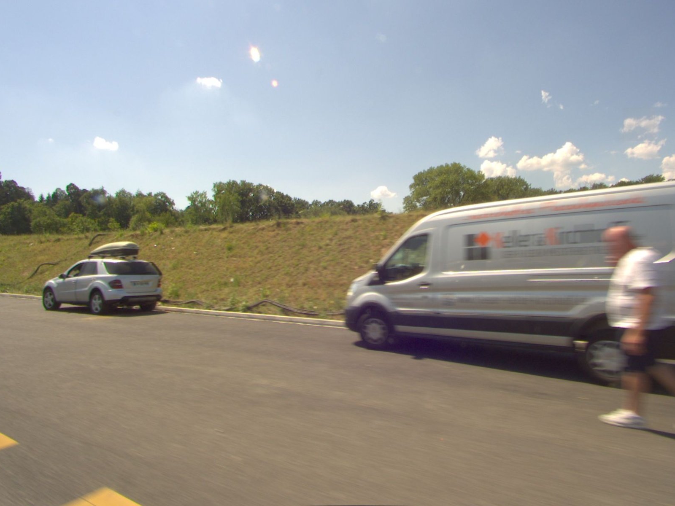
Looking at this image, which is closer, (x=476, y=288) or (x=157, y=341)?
(x=476, y=288)

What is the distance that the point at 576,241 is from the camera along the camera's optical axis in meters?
5.36

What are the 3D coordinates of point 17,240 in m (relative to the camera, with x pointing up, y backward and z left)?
(0.93, -34.76, 25.80)

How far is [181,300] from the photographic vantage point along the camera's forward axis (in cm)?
1535

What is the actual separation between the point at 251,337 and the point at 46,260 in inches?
1023

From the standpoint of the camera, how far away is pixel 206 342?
838cm

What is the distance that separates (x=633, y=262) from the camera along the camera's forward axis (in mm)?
3664

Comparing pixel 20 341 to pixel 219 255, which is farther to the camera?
pixel 219 255

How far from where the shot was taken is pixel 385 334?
7349mm

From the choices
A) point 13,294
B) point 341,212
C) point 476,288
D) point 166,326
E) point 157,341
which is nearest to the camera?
point 476,288

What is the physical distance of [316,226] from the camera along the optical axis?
18063 millimetres

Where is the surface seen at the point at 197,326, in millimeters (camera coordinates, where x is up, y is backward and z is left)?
(-1769, -10543, 3513)

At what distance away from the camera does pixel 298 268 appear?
15.4 metres

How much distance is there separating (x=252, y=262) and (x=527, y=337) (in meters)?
13.0

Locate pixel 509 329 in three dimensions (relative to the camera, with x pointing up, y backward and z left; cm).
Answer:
(-106, -584, -249)

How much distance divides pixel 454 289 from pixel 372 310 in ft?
6.41

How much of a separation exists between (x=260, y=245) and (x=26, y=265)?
20.3 metres

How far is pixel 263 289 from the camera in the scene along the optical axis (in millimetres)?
14686

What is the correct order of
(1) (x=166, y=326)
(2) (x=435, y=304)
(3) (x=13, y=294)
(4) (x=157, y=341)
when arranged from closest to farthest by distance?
(2) (x=435, y=304), (4) (x=157, y=341), (1) (x=166, y=326), (3) (x=13, y=294)

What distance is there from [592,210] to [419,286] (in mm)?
2759

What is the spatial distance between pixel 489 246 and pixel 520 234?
481mm

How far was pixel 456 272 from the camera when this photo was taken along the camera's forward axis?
645 cm

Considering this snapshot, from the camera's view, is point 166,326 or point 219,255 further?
point 219,255
